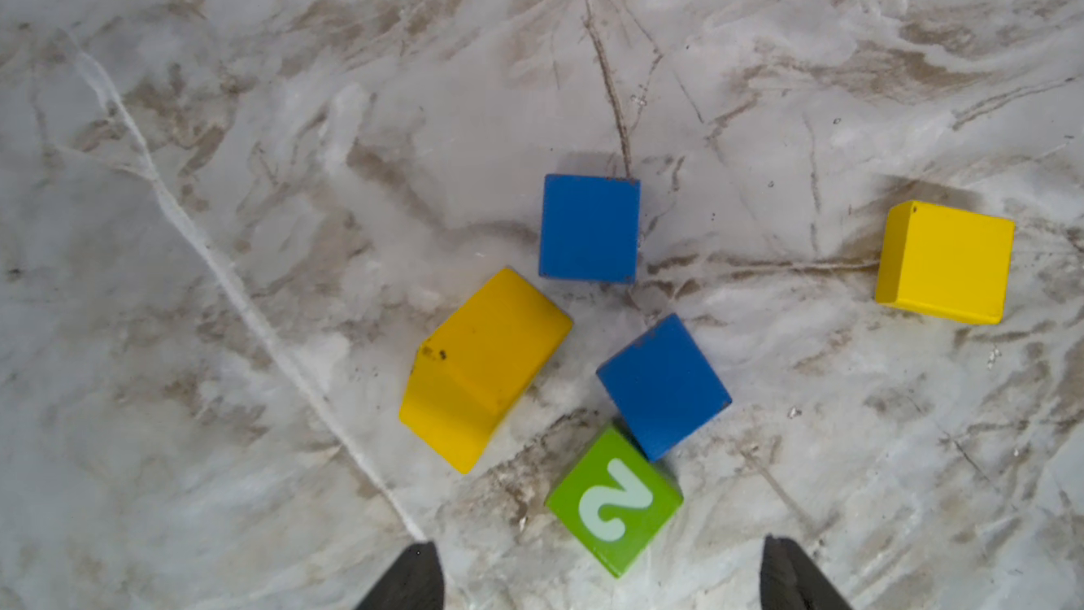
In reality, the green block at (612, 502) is 1.2 in wide.
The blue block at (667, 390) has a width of 1.1 in.
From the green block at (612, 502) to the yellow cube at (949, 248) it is 4.8 in.
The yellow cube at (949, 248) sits 6.4 in from the camera.
